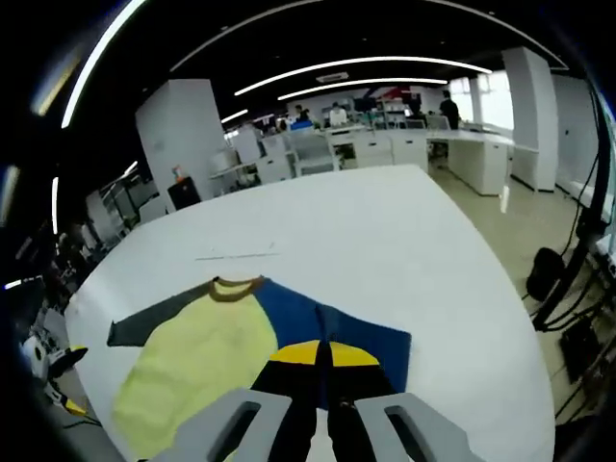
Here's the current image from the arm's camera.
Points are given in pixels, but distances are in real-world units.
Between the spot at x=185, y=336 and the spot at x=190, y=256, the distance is 12.6 inches.
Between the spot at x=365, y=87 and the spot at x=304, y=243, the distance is 230.9 inches.
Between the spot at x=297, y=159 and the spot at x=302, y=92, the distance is 155.6 inches.
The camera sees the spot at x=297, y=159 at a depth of 84.4 inches.
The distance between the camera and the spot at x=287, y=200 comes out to 27.3 inches.
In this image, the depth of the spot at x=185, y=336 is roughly 11.3 inches.
